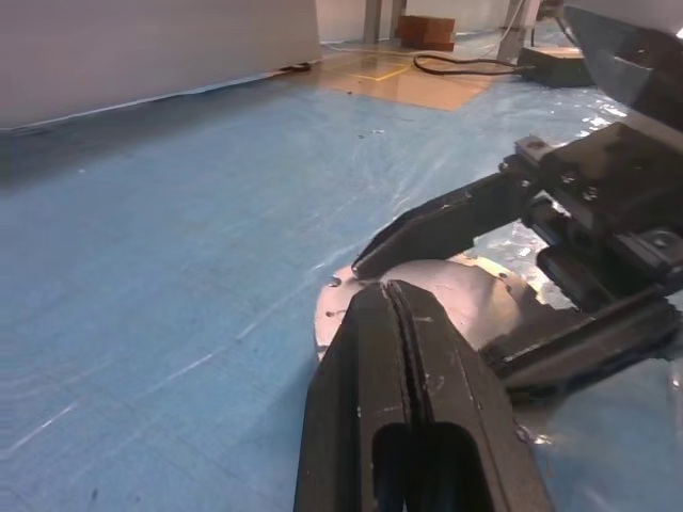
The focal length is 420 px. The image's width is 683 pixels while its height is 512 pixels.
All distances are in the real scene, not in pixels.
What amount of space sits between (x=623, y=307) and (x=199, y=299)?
18.3 cm

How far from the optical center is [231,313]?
20.9cm

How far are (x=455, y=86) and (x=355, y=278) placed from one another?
0.591m

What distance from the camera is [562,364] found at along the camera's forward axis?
0.338 ft

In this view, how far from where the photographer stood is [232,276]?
0.233 m

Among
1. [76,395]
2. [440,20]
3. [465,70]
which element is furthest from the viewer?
[440,20]

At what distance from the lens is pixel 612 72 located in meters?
0.109

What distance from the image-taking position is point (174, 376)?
6.91 inches

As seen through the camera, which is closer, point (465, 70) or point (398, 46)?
point (465, 70)

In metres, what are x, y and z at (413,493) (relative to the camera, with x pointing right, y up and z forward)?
(0.011, -0.036, 0.064)

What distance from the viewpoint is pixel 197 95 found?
55.3 centimetres

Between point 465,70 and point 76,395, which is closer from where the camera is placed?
point 76,395

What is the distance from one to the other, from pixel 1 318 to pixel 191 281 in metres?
0.089

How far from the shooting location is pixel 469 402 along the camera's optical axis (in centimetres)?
6.3

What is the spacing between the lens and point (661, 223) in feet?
0.382

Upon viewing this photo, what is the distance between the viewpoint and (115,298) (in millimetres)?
215

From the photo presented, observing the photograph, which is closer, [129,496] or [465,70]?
[129,496]

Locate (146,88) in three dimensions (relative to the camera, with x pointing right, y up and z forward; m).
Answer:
(-0.234, 0.208, 0.500)

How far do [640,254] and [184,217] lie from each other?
0.258m

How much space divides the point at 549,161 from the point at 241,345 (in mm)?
145

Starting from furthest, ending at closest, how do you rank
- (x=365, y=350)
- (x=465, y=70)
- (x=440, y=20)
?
(x=440, y=20) > (x=465, y=70) > (x=365, y=350)

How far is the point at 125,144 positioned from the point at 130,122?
2.80 inches

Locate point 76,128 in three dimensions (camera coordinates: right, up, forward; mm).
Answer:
(-275, 137, 430)
